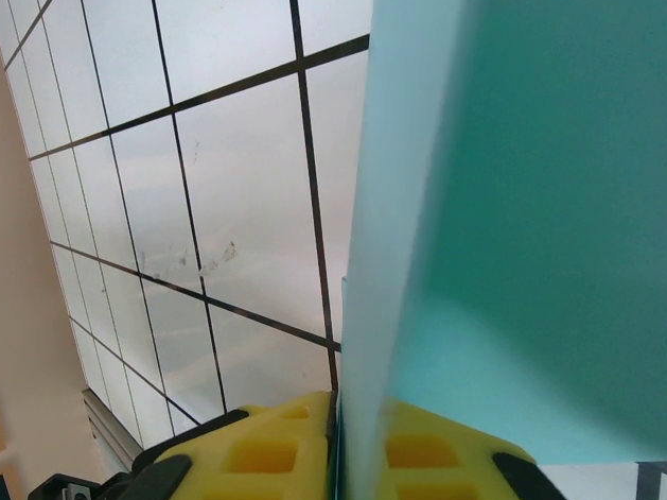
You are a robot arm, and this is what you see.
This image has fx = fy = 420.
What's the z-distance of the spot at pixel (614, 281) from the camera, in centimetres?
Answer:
8.3 centimetres
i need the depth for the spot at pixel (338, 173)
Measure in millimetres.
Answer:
137 millimetres
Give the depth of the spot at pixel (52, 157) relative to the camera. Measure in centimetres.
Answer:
41.1 centimetres
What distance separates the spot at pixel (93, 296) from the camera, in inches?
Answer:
16.5 inches
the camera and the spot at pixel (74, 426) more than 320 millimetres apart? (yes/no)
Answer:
yes
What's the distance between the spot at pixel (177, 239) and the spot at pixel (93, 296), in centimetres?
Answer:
24.1 centimetres
